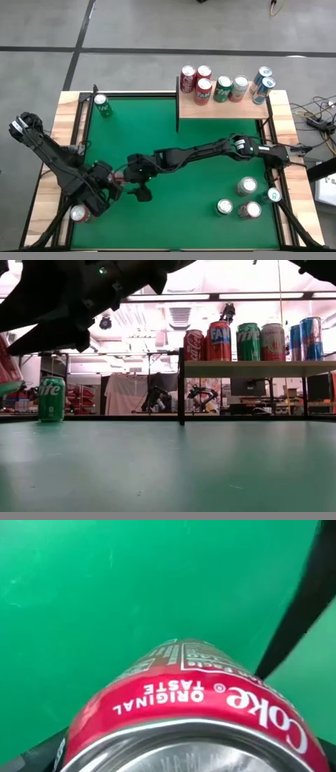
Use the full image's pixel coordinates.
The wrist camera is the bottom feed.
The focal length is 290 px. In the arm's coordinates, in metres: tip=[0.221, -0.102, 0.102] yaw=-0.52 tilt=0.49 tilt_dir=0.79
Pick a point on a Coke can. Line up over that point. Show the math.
Coke can: at (191, 751)
Spot straight below the gripper: (180, 731)
Gap right in the picture: about -0.009 m (measured parallel to the ground, though from here the point appears right of the landing spot)
Gap up in the picture: about -0.002 m
Picture right, in the arm's axes = (cos(yaw), sin(yaw)) = (cos(-0.52), sin(-0.52)) = (0.868, -0.497)
Picture up, in the arm's axes = (-sin(yaw), cos(yaw)) = (0.497, 0.868)
Move = gap right * picture right + gap up * picture up = -0.009 * (0.868, -0.497) + (-0.002) * (0.497, 0.868) = (-0.009, 0.003) m
Target = tip + move = (0.221, -0.102) + (-0.009, 0.003) = (0.212, -0.099) m
Distance to move = sqrt((-0.009)^2 + 0.003^2) = 0.009 m
Lined up before moving (within 0.02 m)? 0.009 < 0.02, so yes
